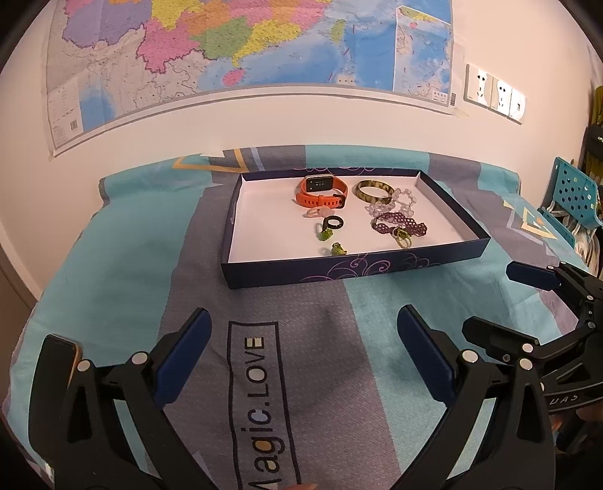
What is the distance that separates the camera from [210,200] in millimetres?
315

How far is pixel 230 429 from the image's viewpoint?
10.7cm

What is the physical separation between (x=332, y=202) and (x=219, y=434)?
10.68 inches

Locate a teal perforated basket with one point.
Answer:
(573,196)

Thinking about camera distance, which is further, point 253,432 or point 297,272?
point 297,272

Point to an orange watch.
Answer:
[320, 191]

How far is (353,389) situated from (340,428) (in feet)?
0.10

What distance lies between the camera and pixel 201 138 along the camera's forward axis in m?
0.35

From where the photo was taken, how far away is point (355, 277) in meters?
0.21

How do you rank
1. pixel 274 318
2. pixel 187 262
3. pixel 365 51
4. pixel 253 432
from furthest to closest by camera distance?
pixel 365 51
pixel 187 262
pixel 274 318
pixel 253 432

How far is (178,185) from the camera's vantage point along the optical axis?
37.5 centimetres

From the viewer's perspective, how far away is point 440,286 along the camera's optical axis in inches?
7.91

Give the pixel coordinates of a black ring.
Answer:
[334, 222]

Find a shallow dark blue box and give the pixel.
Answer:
(350,268)

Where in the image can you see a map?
(245, 41)

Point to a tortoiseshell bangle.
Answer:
(372, 190)

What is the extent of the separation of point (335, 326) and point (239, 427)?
0.11 metres

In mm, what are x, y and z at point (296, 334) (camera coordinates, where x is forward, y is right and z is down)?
(168, -6, 71)

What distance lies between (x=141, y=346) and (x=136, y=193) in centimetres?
34.2

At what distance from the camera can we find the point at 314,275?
0.663 ft

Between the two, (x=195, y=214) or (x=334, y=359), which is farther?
(x=195, y=214)

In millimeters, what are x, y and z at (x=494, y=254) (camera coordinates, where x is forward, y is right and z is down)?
(233, 257, 16)

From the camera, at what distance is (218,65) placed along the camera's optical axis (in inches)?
10.90
